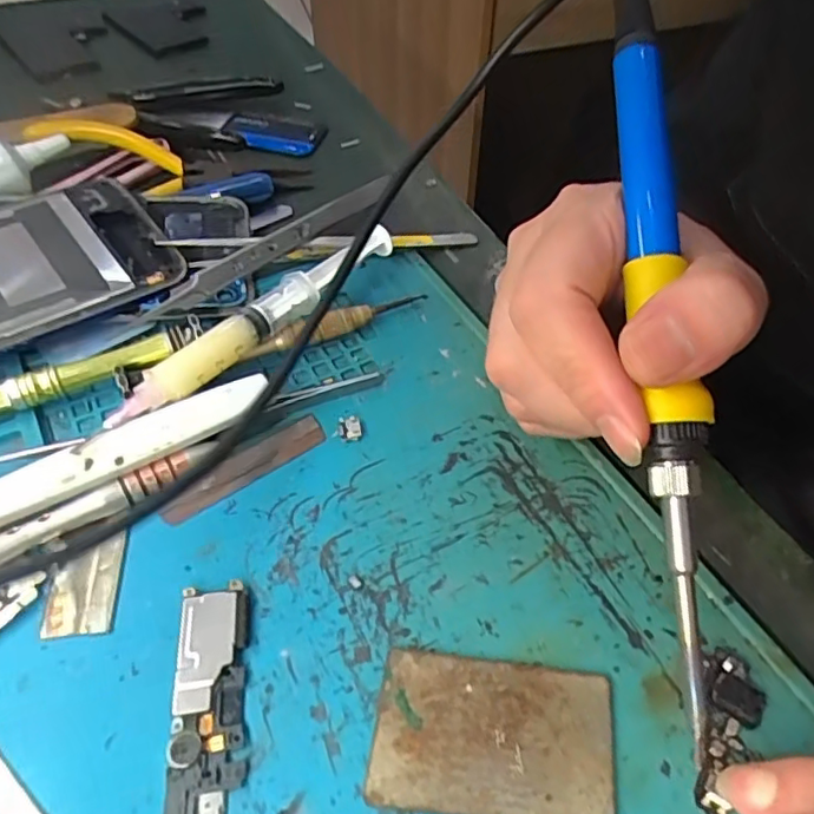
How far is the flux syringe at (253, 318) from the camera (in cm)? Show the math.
Endpoints: (104, 427), (389, 233)
Physical size ≈ 12.5 cm
Size in pixels = √((389 - 104)² + (427 - 233)²) = 345 px
Focal length ≈ 670 px
Depth = focal length · physical size / size in pixels = 670 · 12.5 / 345 = 24.3 cm
